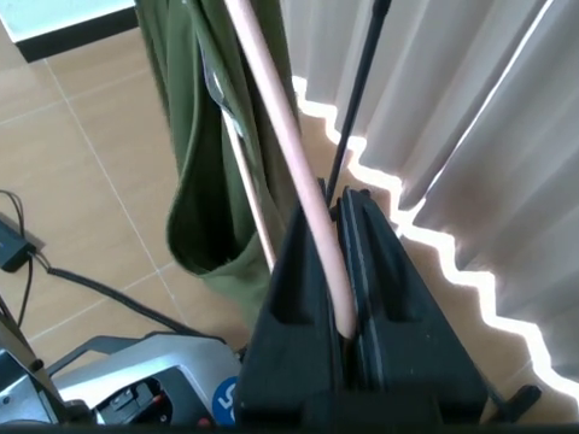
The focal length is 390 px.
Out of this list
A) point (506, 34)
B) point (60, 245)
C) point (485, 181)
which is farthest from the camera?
point (60, 245)

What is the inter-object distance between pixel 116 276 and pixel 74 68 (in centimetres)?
87.7

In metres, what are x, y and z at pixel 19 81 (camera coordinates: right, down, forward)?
(-0.995, -0.502, 1.488)

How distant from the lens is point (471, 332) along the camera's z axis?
1103mm

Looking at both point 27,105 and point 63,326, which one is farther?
point 27,105

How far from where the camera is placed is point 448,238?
119.1 cm

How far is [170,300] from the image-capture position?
111.9 cm

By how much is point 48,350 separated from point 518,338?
1.292 meters

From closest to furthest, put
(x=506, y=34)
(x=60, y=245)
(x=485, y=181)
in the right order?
1. (x=506, y=34)
2. (x=485, y=181)
3. (x=60, y=245)

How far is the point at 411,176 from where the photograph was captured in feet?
3.876

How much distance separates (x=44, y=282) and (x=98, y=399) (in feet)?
1.669

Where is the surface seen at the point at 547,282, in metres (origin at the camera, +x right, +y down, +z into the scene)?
(0.629, 0.161, 0.924)

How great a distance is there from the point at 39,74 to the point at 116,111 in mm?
371

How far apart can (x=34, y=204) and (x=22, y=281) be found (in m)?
0.257

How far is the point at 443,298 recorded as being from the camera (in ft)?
3.790

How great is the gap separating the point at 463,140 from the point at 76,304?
111.7 centimetres

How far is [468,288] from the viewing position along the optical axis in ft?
3.802

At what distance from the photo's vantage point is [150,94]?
1.457 m

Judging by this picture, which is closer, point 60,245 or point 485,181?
point 485,181

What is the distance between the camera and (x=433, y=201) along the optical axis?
1.146 m

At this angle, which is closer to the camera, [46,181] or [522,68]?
[522,68]

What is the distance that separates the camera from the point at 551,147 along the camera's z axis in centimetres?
75.5

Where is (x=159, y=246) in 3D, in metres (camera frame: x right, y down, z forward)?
(-0.386, 0.090, 1.200)
